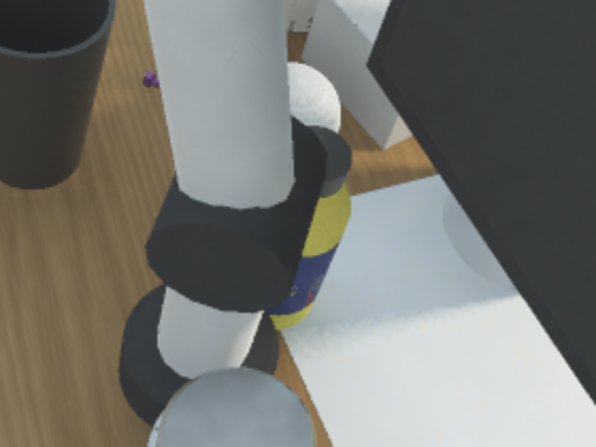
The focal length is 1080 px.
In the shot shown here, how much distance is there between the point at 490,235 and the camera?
44.8cm

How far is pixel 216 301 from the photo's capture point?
1.356 feet

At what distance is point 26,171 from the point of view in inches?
21.76

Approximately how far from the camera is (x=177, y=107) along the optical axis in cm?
34.7

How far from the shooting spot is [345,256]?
1.918 ft

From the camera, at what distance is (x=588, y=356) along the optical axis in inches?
16.23

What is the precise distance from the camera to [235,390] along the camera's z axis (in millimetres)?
405
